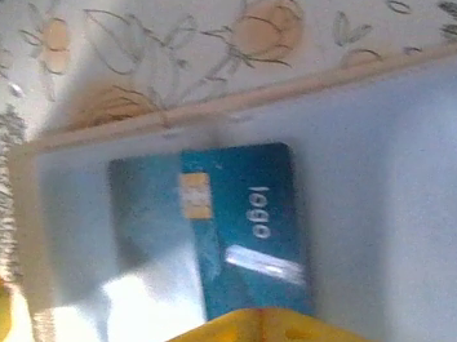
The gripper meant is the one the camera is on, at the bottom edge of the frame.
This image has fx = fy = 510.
How far is the blue credit card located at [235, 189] from me, looking through this camera (inches)? Roughly is fine. Write numbers in words. five inches
